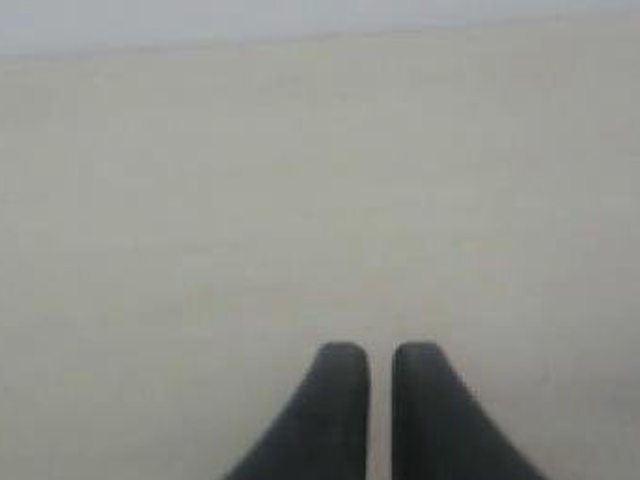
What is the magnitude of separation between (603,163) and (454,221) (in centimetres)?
9.6

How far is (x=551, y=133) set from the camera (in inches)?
20.51

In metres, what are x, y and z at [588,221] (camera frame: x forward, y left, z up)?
(0.449, -0.134, 0.009)

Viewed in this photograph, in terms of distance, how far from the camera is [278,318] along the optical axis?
1.377ft

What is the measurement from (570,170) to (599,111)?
0.069 metres

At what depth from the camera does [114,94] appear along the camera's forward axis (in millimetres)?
625

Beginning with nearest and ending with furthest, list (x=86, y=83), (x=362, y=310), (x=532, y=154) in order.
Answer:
(x=362, y=310), (x=532, y=154), (x=86, y=83)

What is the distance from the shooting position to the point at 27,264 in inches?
18.79

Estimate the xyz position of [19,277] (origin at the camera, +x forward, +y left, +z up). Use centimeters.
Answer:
(46.9, 14.7, -1.8)

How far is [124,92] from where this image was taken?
2.056 ft

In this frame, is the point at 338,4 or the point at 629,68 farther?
the point at 338,4

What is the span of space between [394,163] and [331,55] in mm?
157

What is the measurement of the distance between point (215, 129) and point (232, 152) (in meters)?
0.033

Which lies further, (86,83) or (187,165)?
(86,83)

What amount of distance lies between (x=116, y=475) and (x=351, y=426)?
286 millimetres

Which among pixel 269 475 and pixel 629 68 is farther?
pixel 629 68

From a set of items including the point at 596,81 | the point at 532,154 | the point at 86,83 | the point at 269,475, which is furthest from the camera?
the point at 86,83

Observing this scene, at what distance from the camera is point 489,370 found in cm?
37.6

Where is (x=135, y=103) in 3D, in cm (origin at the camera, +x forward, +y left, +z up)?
(61.2, 12.1, 9.0)

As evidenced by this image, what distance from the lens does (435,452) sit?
3.43 inches

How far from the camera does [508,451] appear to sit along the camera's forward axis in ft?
0.284

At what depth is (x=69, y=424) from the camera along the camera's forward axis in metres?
0.384

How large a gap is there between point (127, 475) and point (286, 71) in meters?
0.339
